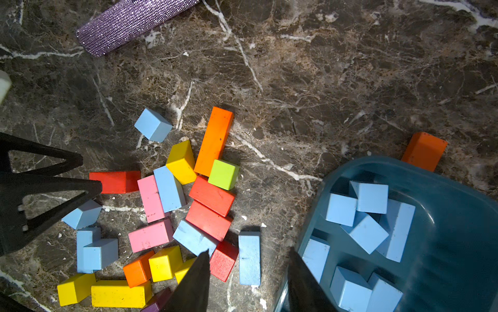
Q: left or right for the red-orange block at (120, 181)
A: left
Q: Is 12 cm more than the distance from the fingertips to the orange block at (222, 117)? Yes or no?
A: No.
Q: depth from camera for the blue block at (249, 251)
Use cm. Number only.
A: 23.0
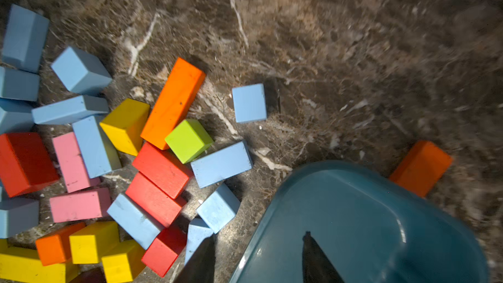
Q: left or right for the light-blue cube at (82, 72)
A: left
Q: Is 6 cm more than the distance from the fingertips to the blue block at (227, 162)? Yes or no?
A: No.
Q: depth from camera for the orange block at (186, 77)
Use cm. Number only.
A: 19.1
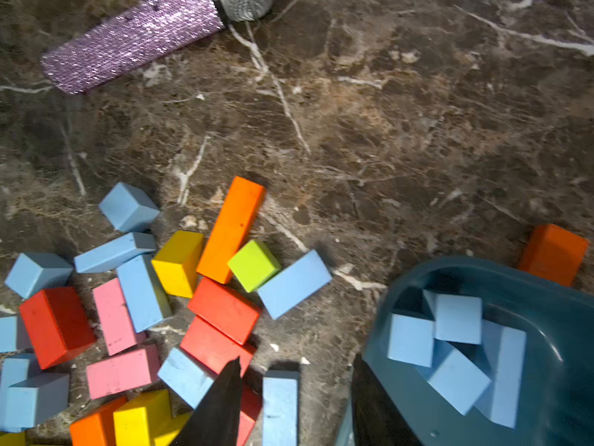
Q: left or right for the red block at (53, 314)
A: left
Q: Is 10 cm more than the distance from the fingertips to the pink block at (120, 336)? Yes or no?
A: No.
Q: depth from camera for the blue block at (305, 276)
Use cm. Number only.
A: 21.0
